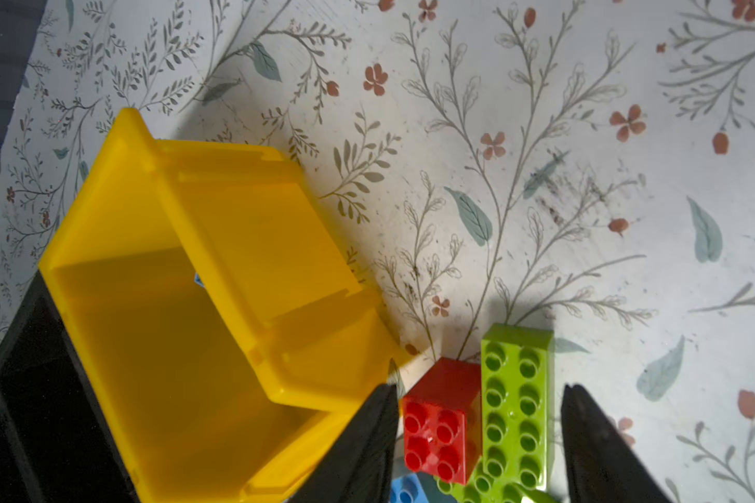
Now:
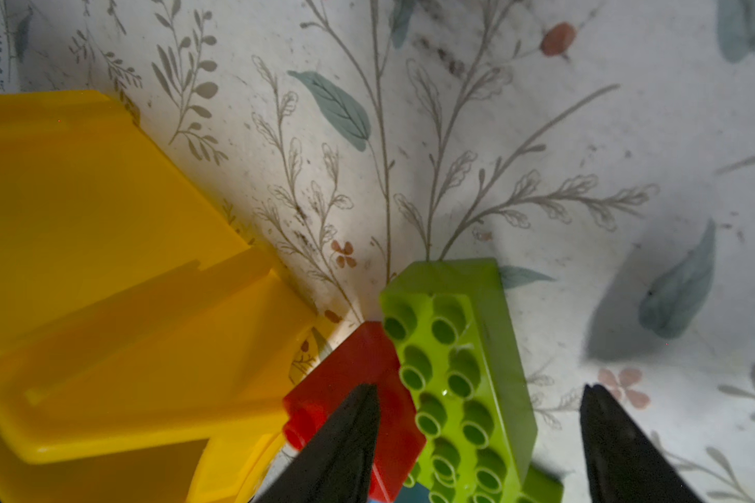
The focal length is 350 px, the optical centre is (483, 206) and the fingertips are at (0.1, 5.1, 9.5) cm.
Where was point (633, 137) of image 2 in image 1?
[649, 283]
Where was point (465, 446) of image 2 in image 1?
[515, 454]
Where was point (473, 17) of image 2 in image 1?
[575, 200]
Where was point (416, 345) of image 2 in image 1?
[498, 377]
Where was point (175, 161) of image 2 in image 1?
[319, 210]
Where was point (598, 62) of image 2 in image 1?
[637, 241]
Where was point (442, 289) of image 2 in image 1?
[528, 343]
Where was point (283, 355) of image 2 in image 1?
[382, 369]
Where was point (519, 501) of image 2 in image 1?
out of view
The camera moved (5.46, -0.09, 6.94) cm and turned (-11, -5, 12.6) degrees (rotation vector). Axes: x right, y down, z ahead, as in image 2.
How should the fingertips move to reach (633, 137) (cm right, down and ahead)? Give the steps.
Same point in image 1: (649, 283)
Lens distortion: small
With the camera's turn undone = (649, 283) rotated by (11, 5, -12.6) degrees = (691, 175)
Shift in x = 691 − 633 = 58 px
Pixels from centre = 691 − 483 = 208 px
Depth = (focal length × move right − pixels from centre × move ahead) / shift = (350 × 5.46 − 208 × 6.94) / 58 = (1911 − 1443.52) / 58 = 467.48 / 58 = 8.1 cm
Right of the camera = (x − centre x) × depth / focal length = (633 − 483) × 8.1 / 350 = 3.5 cm
Down from the camera = (y − centre y) × depth / focal length = (137 − 206) × 8.1 / 350 = -1.6 cm
Offset = (right, down, depth) − fingertips = (3.5, -1.6, 8.1) − (0.1, 5.1, 9.5) = (3.4, -6.7, -1.4) cm
Between the fingers? no
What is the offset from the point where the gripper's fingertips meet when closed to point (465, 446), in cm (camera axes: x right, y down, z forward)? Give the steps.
Same point in image 1: (515, 454)
Lens distortion: small
With the camera's turn undone = (515, 454) rotated by (11, 5, -12.6) degrees = (583, 353)
Shift in x = 583 − 465 = 118 px
Pixels from centre = 583 − 483 = 100 px
Depth = (focal length × move right − pixels from centre × move ahead) / shift = (350 × 5.46 − 100 × 6.94) / 118 = (1911 − 694) / 118 = 1217 / 118 = 10.3 cm
Right of the camera ≈ -0.5 cm
Down from the camera ≈ 6.6 cm
Offset = (right, down, depth) − fingertips = (-0.5, 6.6, 10.3) − (0.1, 5.1, 9.5) = (-0.6, 1.5, 0.8) cm
Between the fingers? maybe
